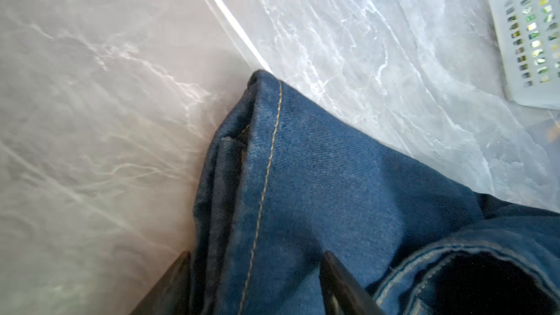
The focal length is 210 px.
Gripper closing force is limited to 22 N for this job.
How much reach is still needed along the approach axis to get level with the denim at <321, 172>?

Approx. 2.9 cm

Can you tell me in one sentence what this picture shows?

A piece of dark blue denim with a stitched seam lies on a pale, marbled, shiny surface, with dark gripper tips at the bottom edge and part of a white object with rows of holes in the top right corner.

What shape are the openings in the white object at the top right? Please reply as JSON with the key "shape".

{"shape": "rectangular"}

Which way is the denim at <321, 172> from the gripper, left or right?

Right

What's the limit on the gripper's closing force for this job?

22 N

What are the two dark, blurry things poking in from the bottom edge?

The gripper's finger tips

